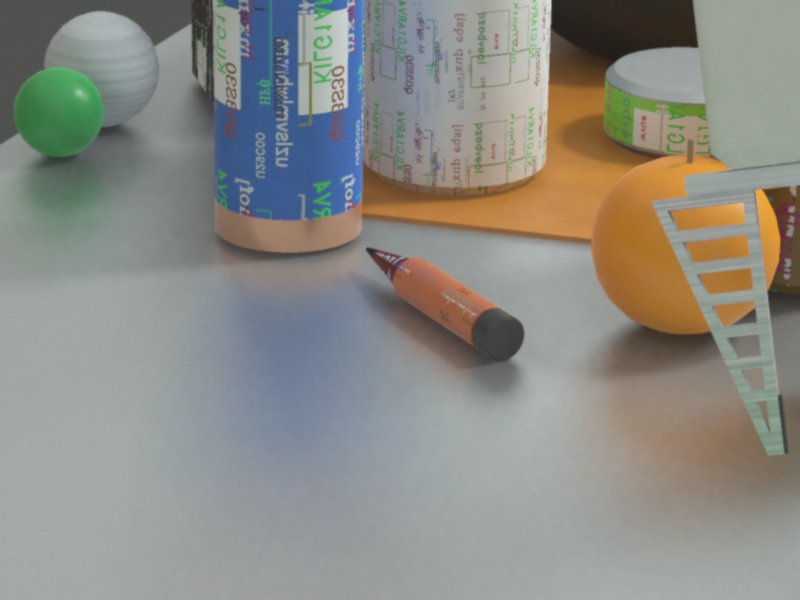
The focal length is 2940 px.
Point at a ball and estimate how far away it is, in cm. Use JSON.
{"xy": [58, 112], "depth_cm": 139.0}
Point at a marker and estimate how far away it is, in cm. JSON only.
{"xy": [452, 304], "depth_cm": 120.0}
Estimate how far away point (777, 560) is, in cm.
101.9
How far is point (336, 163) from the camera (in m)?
1.284
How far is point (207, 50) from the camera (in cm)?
149.4
